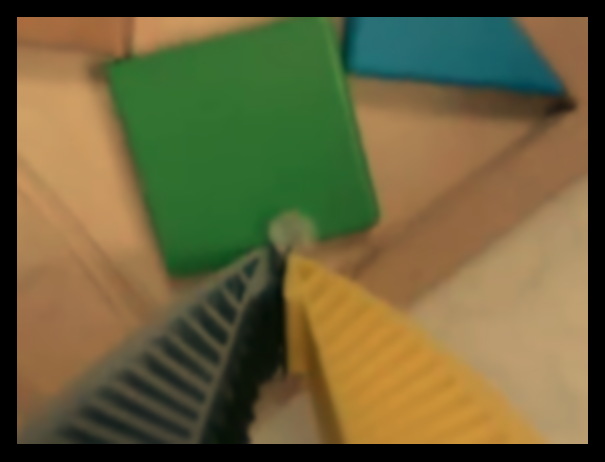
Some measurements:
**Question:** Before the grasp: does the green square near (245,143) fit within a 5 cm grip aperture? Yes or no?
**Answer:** Yes

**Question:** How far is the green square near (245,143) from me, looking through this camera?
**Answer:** About 12.1 cm

